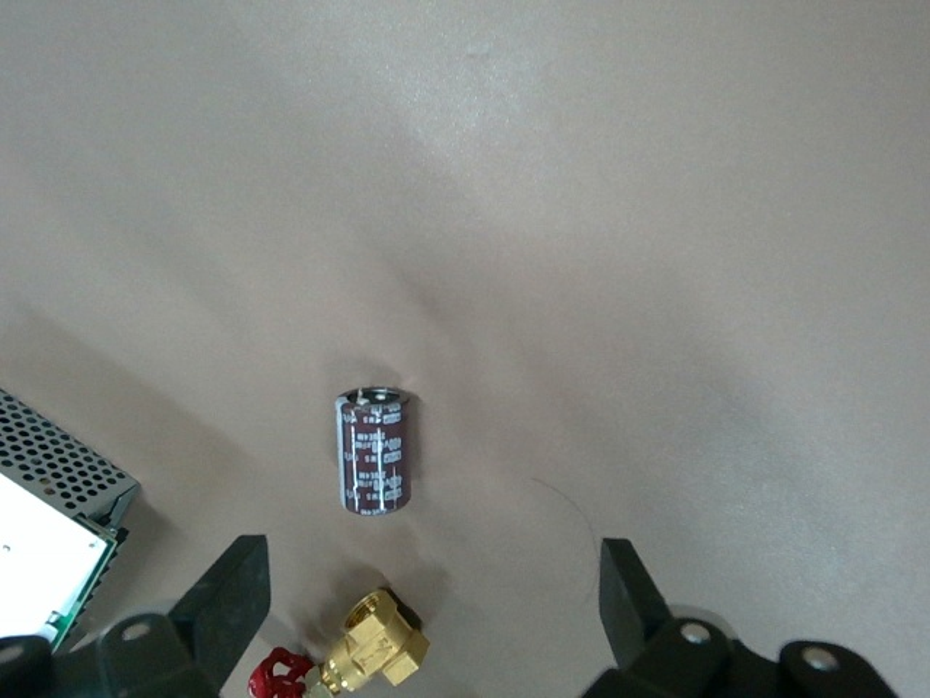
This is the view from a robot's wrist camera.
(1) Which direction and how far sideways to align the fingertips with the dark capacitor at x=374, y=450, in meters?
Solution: Left by 0.027 meters.
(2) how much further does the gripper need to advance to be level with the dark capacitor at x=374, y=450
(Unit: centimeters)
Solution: 5.9 centimeters.
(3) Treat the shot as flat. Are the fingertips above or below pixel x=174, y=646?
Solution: Above.
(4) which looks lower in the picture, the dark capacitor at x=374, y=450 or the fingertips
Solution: The fingertips.
